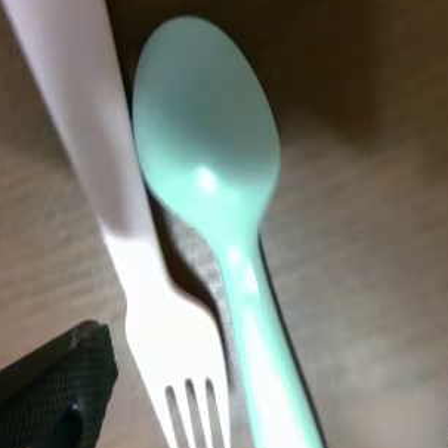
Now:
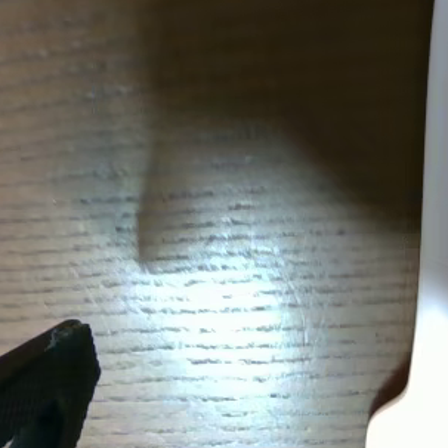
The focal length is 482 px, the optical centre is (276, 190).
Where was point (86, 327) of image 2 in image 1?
on the gripper
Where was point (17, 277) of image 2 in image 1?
out of view
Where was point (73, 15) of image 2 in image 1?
out of view
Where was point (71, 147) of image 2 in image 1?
out of view
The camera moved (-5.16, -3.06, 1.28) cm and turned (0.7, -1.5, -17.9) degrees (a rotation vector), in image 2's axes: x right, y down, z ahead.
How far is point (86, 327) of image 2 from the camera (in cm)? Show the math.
In image 1: it moves with the camera, so can't triangulate
Estimated depth ≈ 9.6 cm
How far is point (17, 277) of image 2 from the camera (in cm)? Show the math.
In image 1: out of view, so can't triangulate
Estimated depth ≈ 11.7 cm
